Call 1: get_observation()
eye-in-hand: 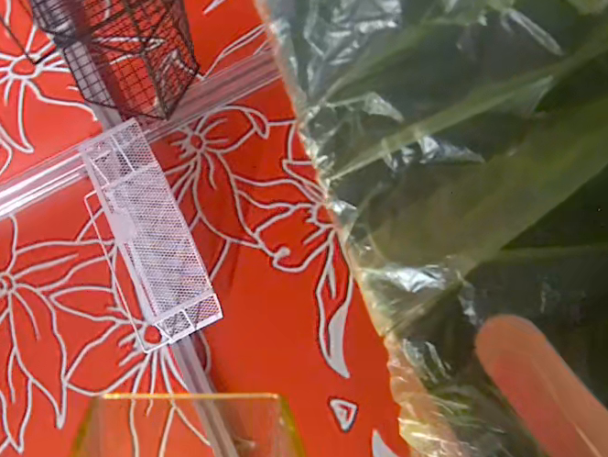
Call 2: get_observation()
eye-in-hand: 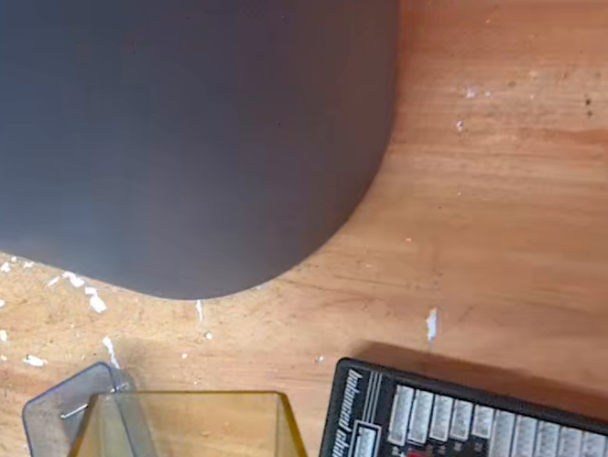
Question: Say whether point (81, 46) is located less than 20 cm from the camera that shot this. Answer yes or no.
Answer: yes

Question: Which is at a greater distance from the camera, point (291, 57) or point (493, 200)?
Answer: point (493, 200)

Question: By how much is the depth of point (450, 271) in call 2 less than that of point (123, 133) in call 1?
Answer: 51.3 cm

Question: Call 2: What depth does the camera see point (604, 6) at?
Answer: approximately 29.1 cm

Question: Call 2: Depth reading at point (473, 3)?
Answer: approximately 30.2 cm

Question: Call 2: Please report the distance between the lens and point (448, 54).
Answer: approximately 29.8 cm

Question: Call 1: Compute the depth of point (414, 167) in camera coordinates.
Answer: approximately 24.2 cm

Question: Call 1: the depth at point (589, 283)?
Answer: approximately 23.7 cm

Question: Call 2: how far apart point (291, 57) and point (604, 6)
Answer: approximately 19.6 cm

